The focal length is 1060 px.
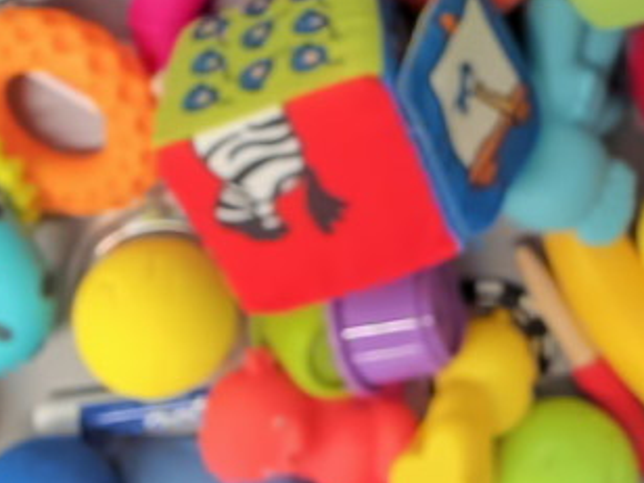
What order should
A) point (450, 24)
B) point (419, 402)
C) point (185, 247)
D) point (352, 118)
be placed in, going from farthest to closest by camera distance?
point (419, 402)
point (185, 247)
point (450, 24)
point (352, 118)

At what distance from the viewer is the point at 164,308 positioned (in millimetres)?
398

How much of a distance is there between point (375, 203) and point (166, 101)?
73 millimetres

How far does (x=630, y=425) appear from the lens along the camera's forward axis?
0.453m

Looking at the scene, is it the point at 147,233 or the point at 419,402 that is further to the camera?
the point at 419,402

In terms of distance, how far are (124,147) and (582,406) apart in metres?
0.215

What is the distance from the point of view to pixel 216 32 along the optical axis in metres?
0.353

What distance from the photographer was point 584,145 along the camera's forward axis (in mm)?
384

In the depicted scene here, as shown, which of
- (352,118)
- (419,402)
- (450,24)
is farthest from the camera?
(419,402)

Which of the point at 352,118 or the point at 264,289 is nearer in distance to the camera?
the point at 352,118

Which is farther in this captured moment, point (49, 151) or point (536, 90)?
point (49, 151)

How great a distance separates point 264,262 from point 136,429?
0.157 metres

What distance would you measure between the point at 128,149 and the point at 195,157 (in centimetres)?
9.4

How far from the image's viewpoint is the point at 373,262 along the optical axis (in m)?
0.341

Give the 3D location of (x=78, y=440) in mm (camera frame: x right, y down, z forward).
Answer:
(-101, 82, 461)

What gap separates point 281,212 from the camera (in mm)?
328

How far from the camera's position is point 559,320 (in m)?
0.448

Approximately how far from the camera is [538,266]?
1.450 feet

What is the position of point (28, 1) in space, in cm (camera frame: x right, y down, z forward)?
(-11.6, -9.5, 42.1)

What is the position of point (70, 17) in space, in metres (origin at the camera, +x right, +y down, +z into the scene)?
(-0.090, -0.081, 0.383)

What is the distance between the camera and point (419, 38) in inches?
12.40

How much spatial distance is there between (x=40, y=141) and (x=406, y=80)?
0.607ft

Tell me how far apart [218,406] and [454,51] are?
0.578 ft
